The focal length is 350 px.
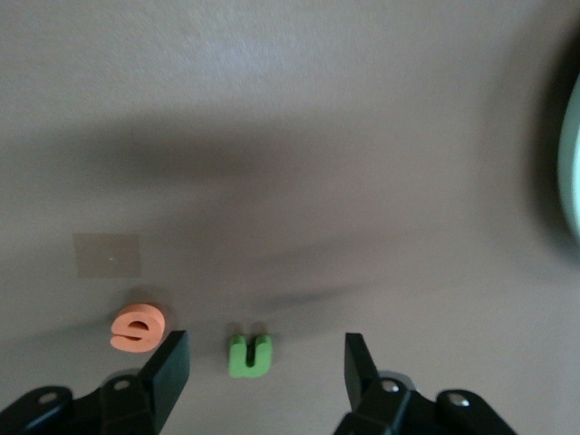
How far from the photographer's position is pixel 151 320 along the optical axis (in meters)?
0.178

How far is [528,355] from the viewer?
0.244 metres

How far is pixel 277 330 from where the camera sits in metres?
0.201

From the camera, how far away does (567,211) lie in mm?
179

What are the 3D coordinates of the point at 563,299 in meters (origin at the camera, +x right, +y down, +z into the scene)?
(0.181, 0.054, 0.232)

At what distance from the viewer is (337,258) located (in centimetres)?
19.3

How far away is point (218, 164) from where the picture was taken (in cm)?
16.7

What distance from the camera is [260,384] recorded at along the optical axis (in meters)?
0.212

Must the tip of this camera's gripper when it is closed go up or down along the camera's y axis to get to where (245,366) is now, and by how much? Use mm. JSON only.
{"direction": "down", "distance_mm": 23}

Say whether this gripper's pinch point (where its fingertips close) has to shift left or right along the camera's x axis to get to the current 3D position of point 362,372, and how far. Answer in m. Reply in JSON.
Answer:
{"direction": "right", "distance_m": 0.035}

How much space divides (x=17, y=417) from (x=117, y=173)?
10.0 centimetres

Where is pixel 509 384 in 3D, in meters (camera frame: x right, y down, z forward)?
(0.157, 0.120, 0.250)

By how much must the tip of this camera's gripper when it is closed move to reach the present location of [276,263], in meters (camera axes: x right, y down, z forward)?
(0.003, -0.036, 0.024)

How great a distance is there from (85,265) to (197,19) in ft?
0.412

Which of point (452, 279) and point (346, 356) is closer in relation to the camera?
point (346, 356)

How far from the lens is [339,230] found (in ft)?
0.618

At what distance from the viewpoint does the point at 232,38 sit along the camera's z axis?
0.151m

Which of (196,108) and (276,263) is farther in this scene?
(276,263)

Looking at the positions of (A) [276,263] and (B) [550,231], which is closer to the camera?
(A) [276,263]

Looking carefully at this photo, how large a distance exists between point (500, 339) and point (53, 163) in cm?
28.0

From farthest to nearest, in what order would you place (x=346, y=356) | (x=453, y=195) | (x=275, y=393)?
(x=275, y=393)
(x=453, y=195)
(x=346, y=356)

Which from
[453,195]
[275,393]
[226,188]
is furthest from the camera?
[275,393]

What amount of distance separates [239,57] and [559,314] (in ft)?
0.851

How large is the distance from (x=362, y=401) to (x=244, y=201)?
10.6cm

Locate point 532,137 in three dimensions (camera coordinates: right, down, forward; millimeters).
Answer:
(131, -44, 189)

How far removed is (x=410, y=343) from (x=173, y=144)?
182 millimetres

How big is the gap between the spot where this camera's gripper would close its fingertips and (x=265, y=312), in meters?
0.034
